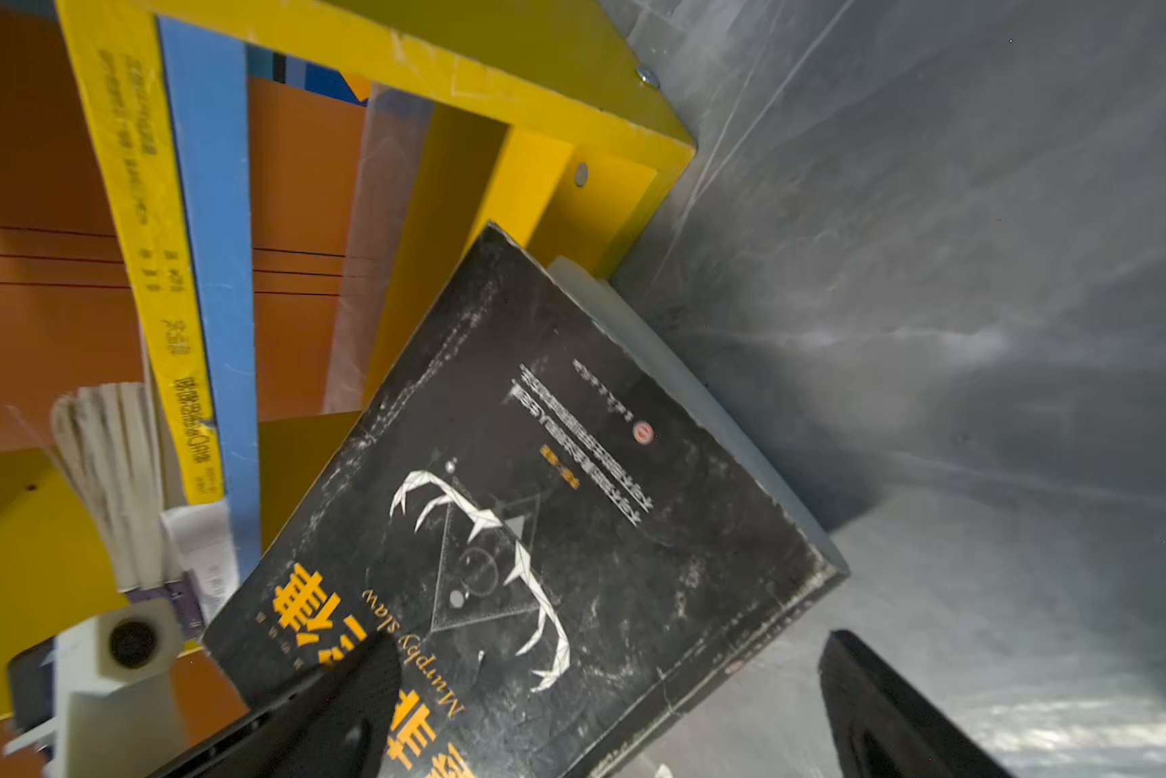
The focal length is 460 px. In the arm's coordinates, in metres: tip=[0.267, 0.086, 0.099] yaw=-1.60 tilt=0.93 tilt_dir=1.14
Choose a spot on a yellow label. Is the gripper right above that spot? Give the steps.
Yellow label: pixel (110, 32)
Going straight down, the gripper lands at: (736, 575)
Error right in the image ≈ -0.061 m
Error up in the image ≈ 0.113 m
Image right, in the arm's axes = (cos(yaw), sin(yaw)) = (cos(-1.60), sin(-1.60)) = (-0.029, -1.000)
Image up, in the arm's axes = (-sin(yaw), cos(yaw)) = (1.000, -0.029)
Move = error right × image right + error up × image up = -0.061 × (-0.029, -1.000) + 0.113 × (1.000, -0.029) = (0.115, 0.058) m
New position = tip + move = (0.267, 0.086) + (0.115, 0.058) = (0.382, 0.144) m
Length of the move = √(0.115² + 0.058²) = 0.129 m
Lined up (within 0.02 m)? 0.129 ≥ 0.02, so no
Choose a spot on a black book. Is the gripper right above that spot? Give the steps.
Black book: pixel (544, 518)
Going straight down, the gripper lands at: (736, 575)
Error right in the image ≈ -0.054 m
Error up in the image ≈ 0.004 m
Image right, in the arm's axes = (cos(yaw), sin(yaw)) = (cos(-1.60), sin(-1.60)) = (-0.029, -1.000)
Image up, in the arm's axes = (-sin(yaw), cos(yaw)) = (1.000, -0.029)
Move = error right × image right + error up × image up = -0.054 × (-0.029, -1.000) + 0.004 × (1.000, -0.029) = (0.006, 0.054) m
New position = tip + move = (0.267, 0.086) + (0.006, 0.054) = (0.273, 0.140) m
Length of the move = √(0.006² + 0.054²) = 0.054 m
Lined up (within 0.02 m)? 0.054 ≥ 0.02, so no
